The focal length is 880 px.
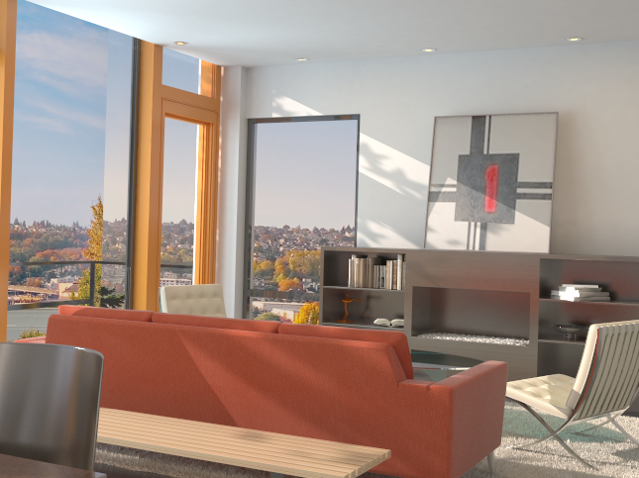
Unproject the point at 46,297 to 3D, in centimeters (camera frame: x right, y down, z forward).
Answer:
(-243, 52, 774)

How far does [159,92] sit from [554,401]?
5309mm

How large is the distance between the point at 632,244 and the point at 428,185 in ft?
6.44

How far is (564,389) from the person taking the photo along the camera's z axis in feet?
17.9

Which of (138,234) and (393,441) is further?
(138,234)

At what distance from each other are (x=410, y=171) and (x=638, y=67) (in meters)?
2.37

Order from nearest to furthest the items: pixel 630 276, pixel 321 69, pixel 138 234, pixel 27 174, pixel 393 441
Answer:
1. pixel 393 441
2. pixel 27 174
3. pixel 630 276
4. pixel 138 234
5. pixel 321 69

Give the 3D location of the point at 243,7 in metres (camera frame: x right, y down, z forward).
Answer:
(-0.63, -1.92, 7.22)

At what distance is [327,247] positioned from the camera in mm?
8702

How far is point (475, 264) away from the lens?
8.05 metres

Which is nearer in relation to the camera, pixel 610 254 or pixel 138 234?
pixel 610 254

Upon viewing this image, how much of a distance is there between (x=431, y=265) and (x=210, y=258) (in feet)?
8.97

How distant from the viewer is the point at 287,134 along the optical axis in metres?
9.77

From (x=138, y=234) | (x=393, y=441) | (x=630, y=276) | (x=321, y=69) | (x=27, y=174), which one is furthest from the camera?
(x=321, y=69)

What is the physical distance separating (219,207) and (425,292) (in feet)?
9.39

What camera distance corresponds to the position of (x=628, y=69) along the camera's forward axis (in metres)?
8.14

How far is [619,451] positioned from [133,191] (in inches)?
209

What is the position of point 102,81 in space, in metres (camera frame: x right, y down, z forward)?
(-2.08, -1.51, 8.32)

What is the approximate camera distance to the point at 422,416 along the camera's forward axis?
394cm

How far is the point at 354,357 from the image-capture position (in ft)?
13.2

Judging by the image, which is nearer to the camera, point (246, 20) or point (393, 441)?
point (393, 441)

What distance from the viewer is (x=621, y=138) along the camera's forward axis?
816cm

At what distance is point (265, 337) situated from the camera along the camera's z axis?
4223mm
